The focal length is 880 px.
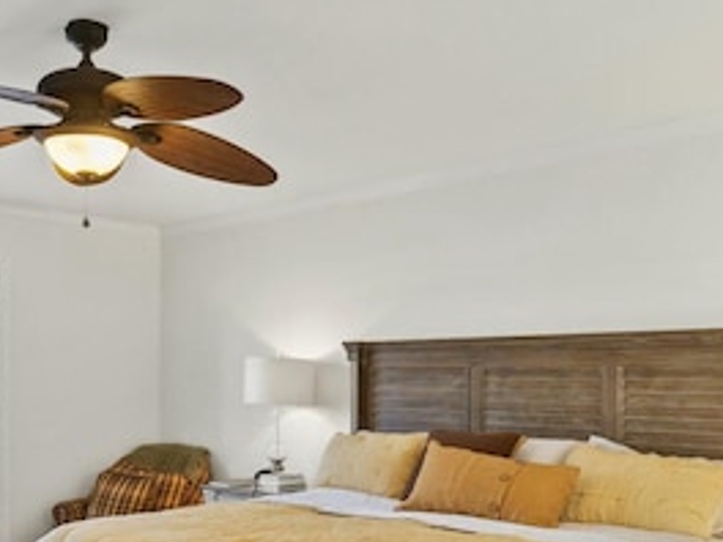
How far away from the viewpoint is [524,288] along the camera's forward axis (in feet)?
15.1

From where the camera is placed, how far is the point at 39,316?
18.0 feet

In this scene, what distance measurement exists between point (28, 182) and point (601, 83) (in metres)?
2.95

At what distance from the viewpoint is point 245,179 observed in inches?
123

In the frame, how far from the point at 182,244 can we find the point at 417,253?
1986mm

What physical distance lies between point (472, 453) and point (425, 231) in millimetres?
1420

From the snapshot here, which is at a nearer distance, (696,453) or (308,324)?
(696,453)

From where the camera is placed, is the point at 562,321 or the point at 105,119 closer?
the point at 105,119

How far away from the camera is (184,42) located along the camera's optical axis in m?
2.90

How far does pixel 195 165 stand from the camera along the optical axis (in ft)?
9.96

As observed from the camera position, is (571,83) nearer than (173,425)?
Yes

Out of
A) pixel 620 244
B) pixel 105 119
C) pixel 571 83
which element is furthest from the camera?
pixel 620 244

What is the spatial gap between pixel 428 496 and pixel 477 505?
238 mm

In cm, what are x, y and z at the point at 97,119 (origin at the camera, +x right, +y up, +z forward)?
(-80, 46, 261)

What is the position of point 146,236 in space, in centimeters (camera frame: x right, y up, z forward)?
(-156, 25, 625)

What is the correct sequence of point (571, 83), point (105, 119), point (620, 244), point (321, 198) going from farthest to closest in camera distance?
1. point (321, 198)
2. point (620, 244)
3. point (571, 83)
4. point (105, 119)

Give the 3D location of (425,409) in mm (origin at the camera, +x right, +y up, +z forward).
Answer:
(326, -746, 4768)

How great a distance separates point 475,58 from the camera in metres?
3.26

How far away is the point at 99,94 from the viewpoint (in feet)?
8.42

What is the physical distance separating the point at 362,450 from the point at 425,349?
68 cm

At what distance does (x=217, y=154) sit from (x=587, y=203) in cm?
214

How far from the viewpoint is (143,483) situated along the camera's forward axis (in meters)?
5.33

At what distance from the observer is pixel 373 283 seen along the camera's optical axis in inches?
203
